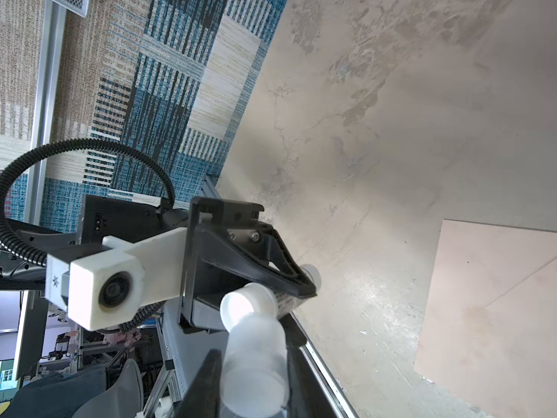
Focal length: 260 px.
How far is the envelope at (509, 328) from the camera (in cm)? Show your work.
Physical size ≈ 16.2 cm
Opposite edges: (492, 414), (529, 229)
Size in the image = sqrt((529 - 492)^2 + (414 - 229)^2) = 189 px
Depth = focal length * physical size / size in the image = 260 * 16.2 / 189 = 22.3 cm
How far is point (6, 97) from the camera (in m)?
0.50
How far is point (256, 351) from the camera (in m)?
0.09
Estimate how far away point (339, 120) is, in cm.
40.8
